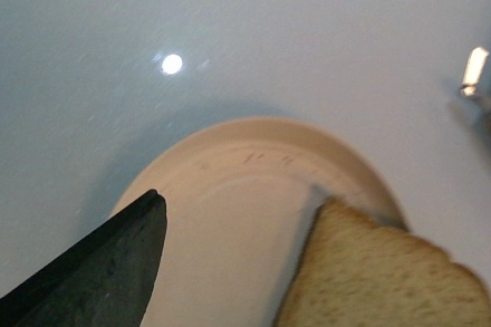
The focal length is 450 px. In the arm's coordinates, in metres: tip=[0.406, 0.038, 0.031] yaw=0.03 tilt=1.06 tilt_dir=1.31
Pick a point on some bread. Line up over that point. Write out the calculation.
Bread: at (377, 305)
Spot straight below the gripper: (154, 286)
Gap right in the image ≈ 0.134 m
Gap up in the image ≈ -0.007 m
Image right, in the arm's axes = (cos(yaw), sin(yaw)) = (cos(0.03), sin(0.03)) = (1.000, 0.030)
Image up, in the arm's axes = (-sin(yaw), cos(yaw)) = (-0.030, 1.000)
Move = gap right * image right + gap up * image up = 0.134 * (1.000, 0.030) + (-0.007) * (-0.030, 1.000) = (0.134, -0.003) m
Goal = tip + move = (0.406, 0.038) + (0.134, -0.003) = (0.540, 0.035) m
Length of the move = sqrt(0.134^2 + (-0.003)^2) = 0.134 m
Lined up before the move (within 0.02 m)? 0.134 >= 0.02, so no
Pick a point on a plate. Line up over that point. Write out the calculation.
Plate: at (243, 184)
Spot straight below the gripper: (154, 286)
Gap right in the image ≈ 0.046 m
Gap up in the image ≈ 0.068 m
Image right, in the arm's axes = (cos(yaw), sin(yaw)) = (cos(0.03), sin(0.03)) = (1.000, 0.030)
Image up, in the arm's axes = (-sin(yaw), cos(yaw)) = (-0.030, 1.000)
Move = gap right * image right + gap up * image up = 0.046 * (1.000, 0.030) + 0.068 * (-0.030, 1.000) = (0.044, 0.069) m
Goal = tip + move = (0.406, 0.038) + (0.044, 0.069) = (0.450, 0.107) m
Length of the move = sqrt(0.044^2 + 0.069^2) = 0.082 m
Lined up before the move (within 0.02 m)? 0.082 >= 0.02, so no
